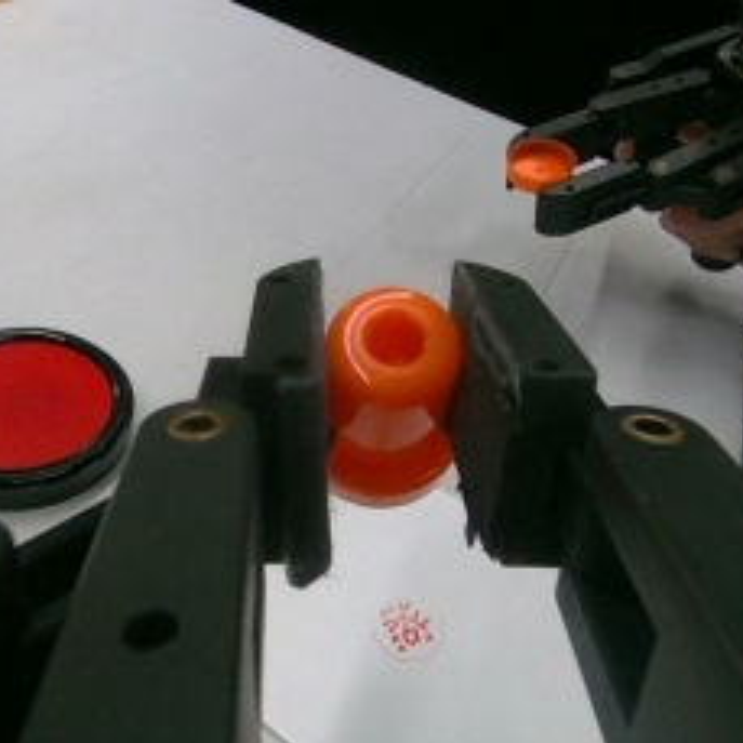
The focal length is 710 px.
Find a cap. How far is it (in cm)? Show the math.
Pixel: (543, 160)
Edge pixels: (507, 165), (575, 165)
Size in pixels = 575 - 507 = 68 px
Real size ~ 2.7 cm
Distance from the camera = focal length * real size / size in pixels = 710 * 2.7 / 68 = 28.2 cm
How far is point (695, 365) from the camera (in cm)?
34.8
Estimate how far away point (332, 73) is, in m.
0.49
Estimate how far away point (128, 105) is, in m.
0.39
